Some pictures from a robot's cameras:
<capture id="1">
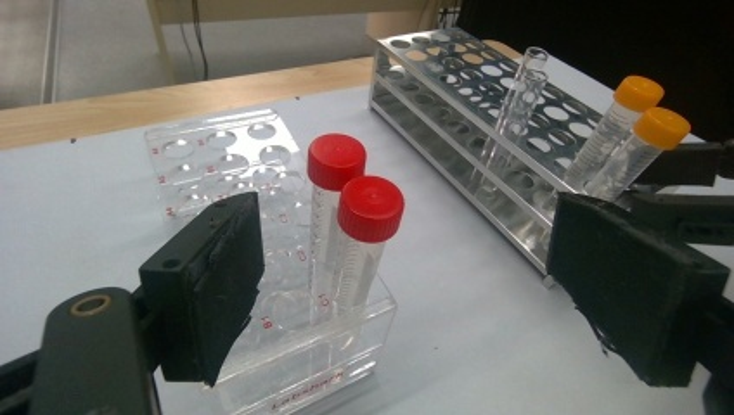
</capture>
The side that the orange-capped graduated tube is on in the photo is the right.
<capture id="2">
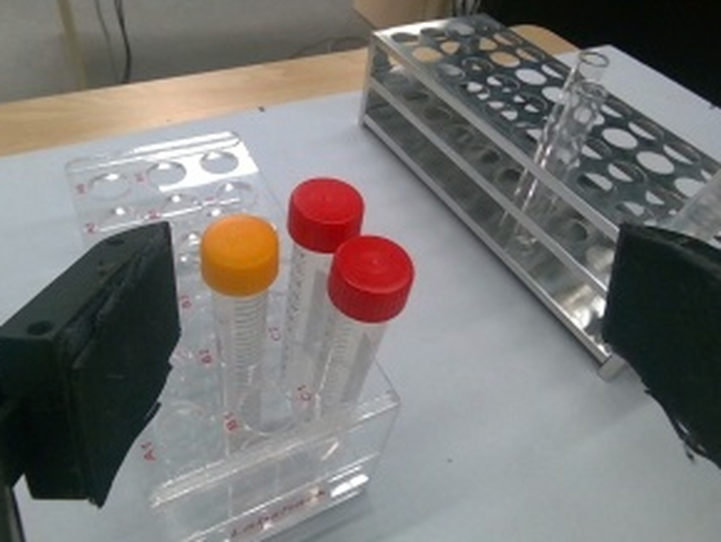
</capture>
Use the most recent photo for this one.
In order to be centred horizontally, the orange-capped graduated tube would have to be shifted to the right.
